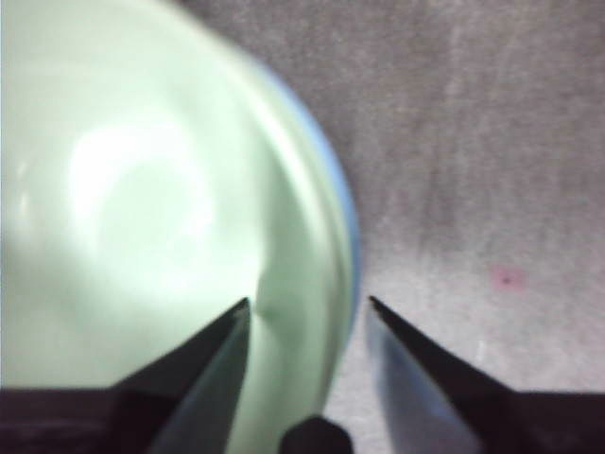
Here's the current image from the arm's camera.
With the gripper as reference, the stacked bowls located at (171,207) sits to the left.
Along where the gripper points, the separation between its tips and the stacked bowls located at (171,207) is 4.7 centimetres.
